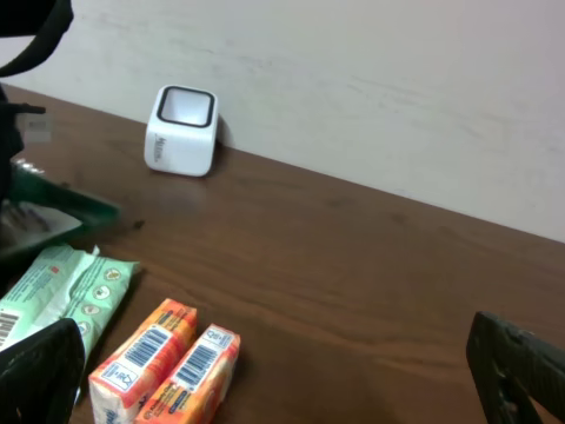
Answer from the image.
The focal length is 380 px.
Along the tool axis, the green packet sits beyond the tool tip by 161 millimeters.
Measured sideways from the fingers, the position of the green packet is 147 millimeters left.
